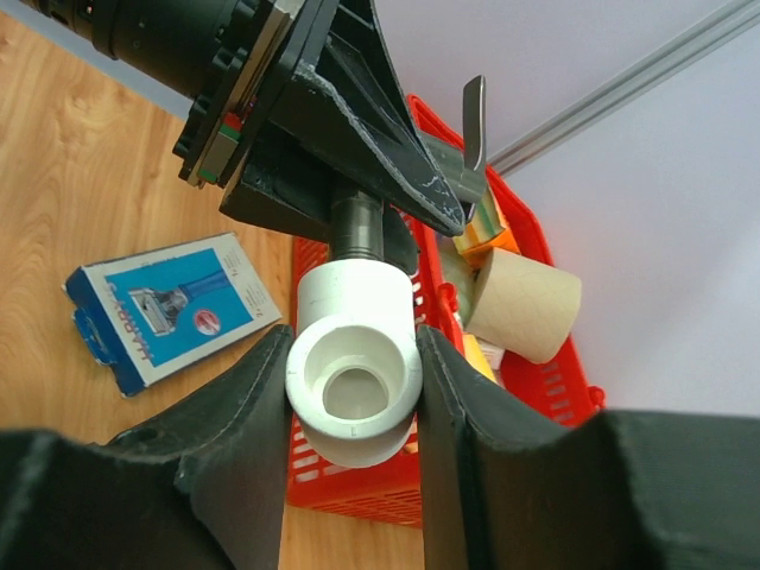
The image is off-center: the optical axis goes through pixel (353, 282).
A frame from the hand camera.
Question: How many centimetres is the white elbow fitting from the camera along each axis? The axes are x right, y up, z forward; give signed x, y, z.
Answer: (0.0, -2.4, 13.9)

